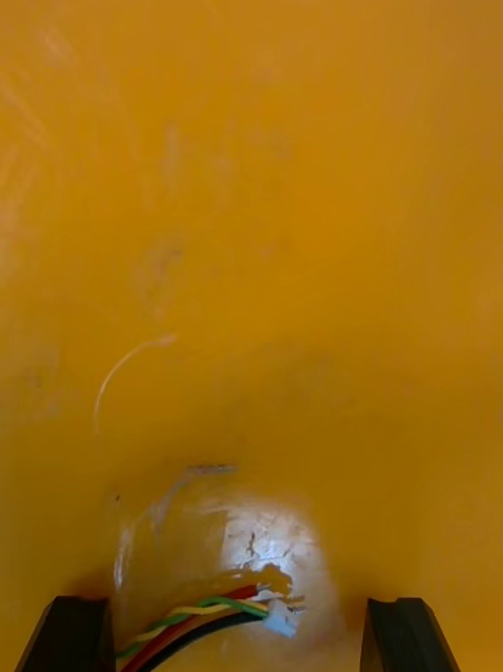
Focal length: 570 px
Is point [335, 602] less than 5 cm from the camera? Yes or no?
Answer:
no
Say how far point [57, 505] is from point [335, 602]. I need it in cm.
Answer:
5 cm
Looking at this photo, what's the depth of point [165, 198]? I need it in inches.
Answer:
3 in
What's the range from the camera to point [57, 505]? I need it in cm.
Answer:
9 cm
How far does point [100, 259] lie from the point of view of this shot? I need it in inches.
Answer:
3 in
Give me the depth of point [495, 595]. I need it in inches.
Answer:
4 in
